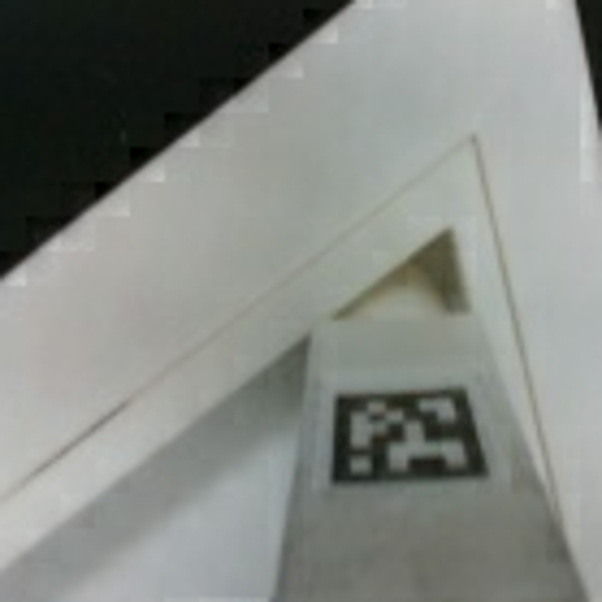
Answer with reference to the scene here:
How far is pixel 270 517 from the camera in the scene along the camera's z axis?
0.542 feet

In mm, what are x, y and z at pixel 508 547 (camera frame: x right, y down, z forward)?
(20, 14, 65)

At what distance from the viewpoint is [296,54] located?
12.5cm

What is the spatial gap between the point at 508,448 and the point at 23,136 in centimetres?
11.9

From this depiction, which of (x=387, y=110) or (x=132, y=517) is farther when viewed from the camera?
(x=132, y=517)

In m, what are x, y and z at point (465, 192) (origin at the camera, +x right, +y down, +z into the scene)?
(0.031, -0.011, 0.125)

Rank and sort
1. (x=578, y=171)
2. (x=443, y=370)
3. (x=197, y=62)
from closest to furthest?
(x=443, y=370) → (x=578, y=171) → (x=197, y=62)

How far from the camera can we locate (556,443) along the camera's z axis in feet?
0.42

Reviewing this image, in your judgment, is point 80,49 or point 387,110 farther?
point 80,49

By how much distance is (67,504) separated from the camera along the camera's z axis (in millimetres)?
139

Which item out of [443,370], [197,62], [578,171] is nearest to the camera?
[443,370]

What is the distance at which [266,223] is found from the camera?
5.07 inches

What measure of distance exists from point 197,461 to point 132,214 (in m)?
0.05

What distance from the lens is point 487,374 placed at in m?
0.10

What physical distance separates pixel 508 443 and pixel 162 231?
0.07 m

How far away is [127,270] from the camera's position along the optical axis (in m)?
0.13

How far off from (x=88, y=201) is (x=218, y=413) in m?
0.04

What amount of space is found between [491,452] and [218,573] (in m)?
0.10

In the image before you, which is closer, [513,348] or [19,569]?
[513,348]

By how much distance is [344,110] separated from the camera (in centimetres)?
12.5

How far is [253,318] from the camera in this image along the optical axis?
0.431 feet

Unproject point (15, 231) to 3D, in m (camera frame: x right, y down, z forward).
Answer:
(-0.063, -0.009, 0.161)

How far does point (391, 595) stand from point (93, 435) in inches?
3.53
